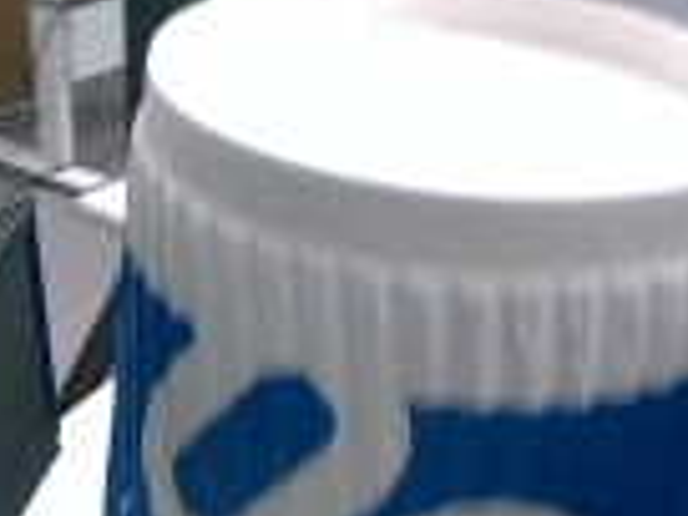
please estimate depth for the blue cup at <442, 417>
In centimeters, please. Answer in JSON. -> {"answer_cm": 8}
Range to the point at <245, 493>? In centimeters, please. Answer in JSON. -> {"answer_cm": 9}
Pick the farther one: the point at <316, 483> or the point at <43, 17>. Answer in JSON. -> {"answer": "point at <43, 17>"}
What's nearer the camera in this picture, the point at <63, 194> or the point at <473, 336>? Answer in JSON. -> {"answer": "point at <473, 336>"}
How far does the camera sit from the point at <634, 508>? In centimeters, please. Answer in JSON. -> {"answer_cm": 9}
